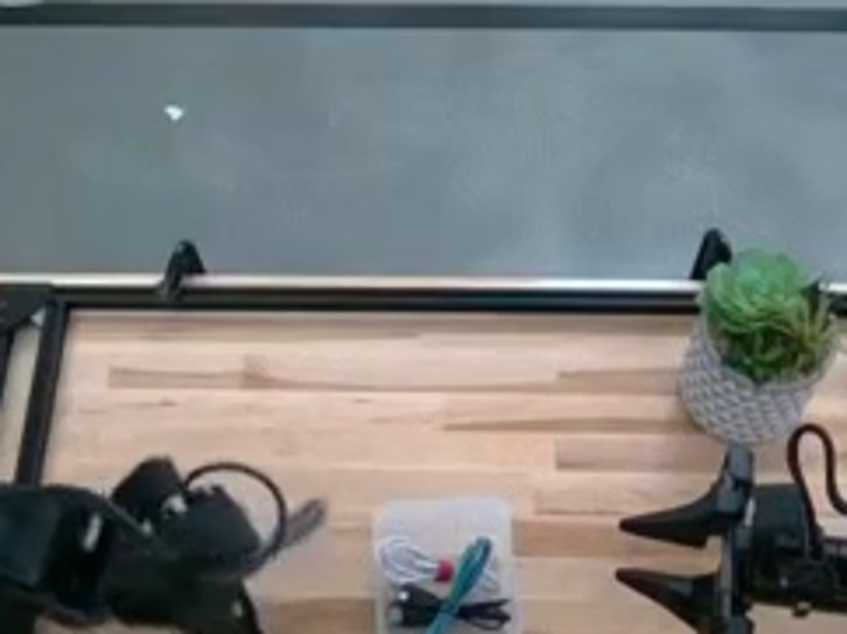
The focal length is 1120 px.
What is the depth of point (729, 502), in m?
0.836
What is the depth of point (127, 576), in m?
0.738
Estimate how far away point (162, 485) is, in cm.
88.6
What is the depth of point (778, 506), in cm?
76.3
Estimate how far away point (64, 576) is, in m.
0.734
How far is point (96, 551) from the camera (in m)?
0.750
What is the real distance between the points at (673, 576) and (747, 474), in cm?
10.0
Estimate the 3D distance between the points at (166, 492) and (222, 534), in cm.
8.2
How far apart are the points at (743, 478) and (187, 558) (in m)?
0.410
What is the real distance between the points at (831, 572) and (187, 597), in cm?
45.0
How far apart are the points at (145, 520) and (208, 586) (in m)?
0.165
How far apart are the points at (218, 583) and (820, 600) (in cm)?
42.8
